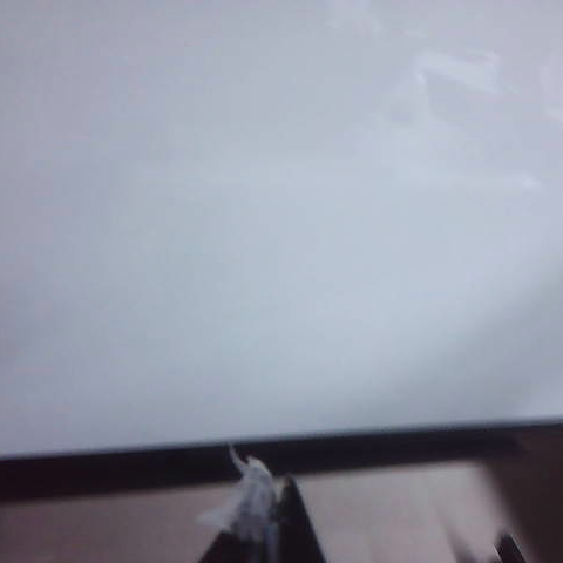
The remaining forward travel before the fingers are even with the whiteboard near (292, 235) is 24.8 centimetres.
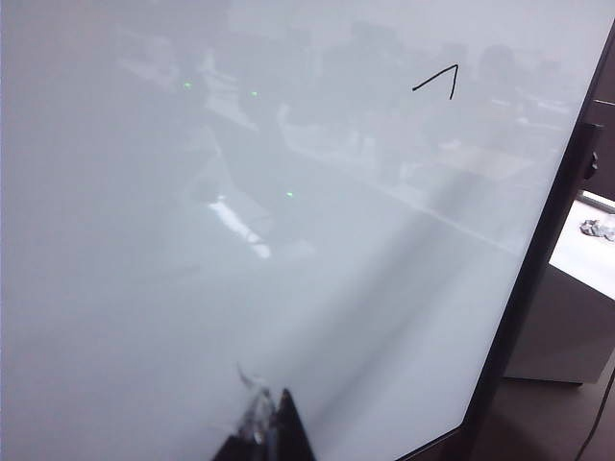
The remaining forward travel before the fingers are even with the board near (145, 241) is 17.1 centimetres.
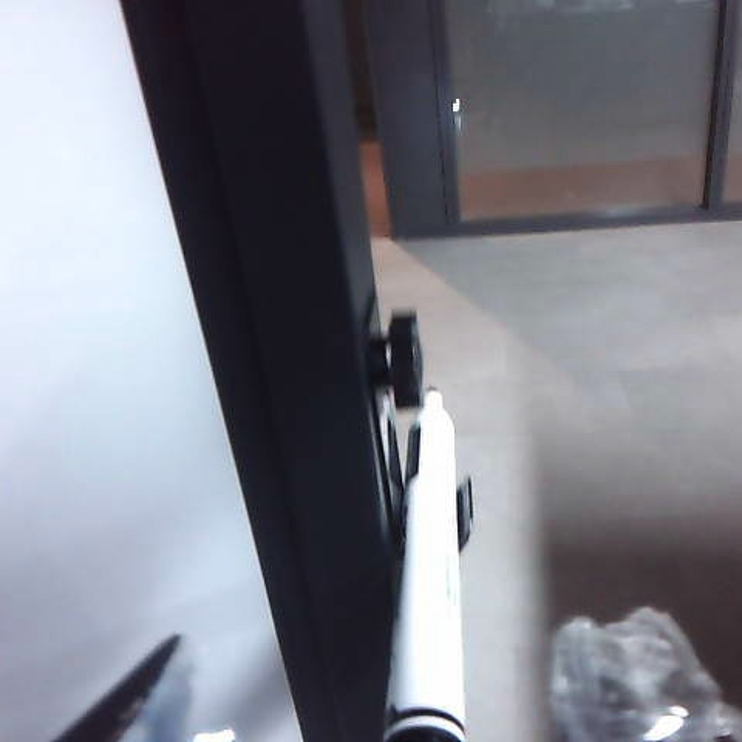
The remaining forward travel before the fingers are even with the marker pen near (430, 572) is 4.4 centimetres.
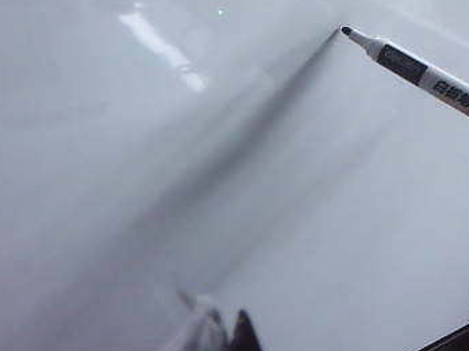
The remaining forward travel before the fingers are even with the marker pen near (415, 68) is 23.6 centimetres.
